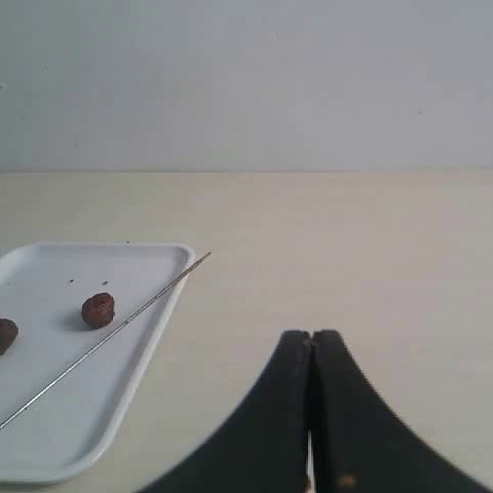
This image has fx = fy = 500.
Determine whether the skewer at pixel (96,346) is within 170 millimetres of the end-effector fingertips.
No
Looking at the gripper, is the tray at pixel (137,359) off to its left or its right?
Left
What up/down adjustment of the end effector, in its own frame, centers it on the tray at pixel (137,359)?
Down by 162 millimetres
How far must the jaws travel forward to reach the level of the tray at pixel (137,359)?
234 millimetres
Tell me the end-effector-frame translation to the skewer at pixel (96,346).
Left by 167 millimetres, down by 160 millimetres, forward by 249 millimetres
